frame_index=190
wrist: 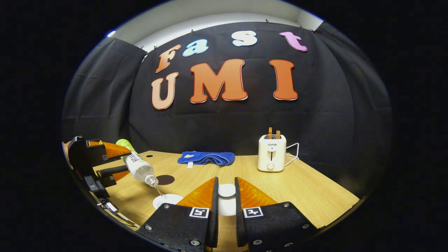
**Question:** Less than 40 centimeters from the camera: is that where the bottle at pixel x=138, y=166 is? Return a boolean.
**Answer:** true

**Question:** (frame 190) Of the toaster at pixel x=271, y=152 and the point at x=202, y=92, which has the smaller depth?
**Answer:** the toaster at pixel x=271, y=152

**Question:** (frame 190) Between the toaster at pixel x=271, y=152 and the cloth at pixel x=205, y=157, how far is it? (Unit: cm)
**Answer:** about 35.8 centimeters

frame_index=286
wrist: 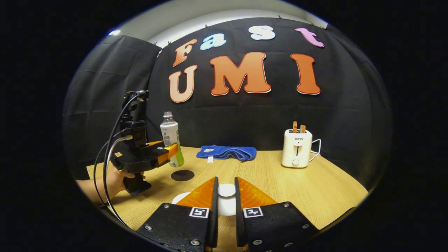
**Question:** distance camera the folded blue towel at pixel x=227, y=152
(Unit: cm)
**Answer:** about 58.3 centimeters

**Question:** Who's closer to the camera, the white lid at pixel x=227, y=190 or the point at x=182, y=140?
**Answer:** the white lid at pixel x=227, y=190

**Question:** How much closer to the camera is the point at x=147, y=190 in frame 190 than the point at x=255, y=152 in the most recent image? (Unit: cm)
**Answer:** 30.1 centimeters

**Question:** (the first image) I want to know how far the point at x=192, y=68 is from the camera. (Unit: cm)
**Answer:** about 65.7 centimeters

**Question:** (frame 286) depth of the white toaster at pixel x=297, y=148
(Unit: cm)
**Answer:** about 35.4 centimeters

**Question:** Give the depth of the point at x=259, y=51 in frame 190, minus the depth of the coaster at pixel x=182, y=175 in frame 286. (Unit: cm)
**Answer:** 13.8 centimeters

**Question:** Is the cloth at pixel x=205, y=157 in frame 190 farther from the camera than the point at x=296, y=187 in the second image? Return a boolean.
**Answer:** true

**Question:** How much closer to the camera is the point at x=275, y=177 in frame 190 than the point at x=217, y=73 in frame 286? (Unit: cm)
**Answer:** 26.9 centimeters

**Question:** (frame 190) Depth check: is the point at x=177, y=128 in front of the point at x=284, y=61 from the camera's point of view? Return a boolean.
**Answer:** false

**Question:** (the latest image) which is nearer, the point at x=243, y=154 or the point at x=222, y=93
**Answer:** the point at x=243, y=154

